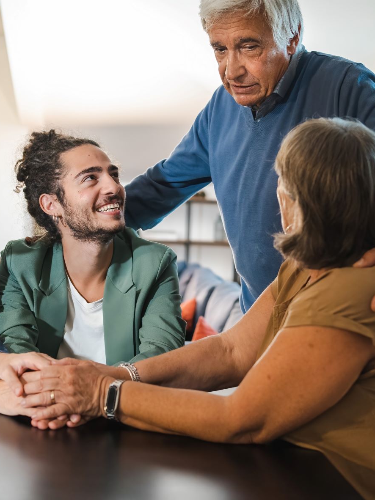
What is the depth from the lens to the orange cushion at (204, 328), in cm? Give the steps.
Edge pixels: (193, 332), (218, 332)
Physical span across the view ≈ 15.2 cm
Apparent span = 218 - 193 = 25 px
Focal length ≈ 570 px
Distance = focal length × physical span / apparent span = 570 × 15.2 / 25 = 346.6 cm
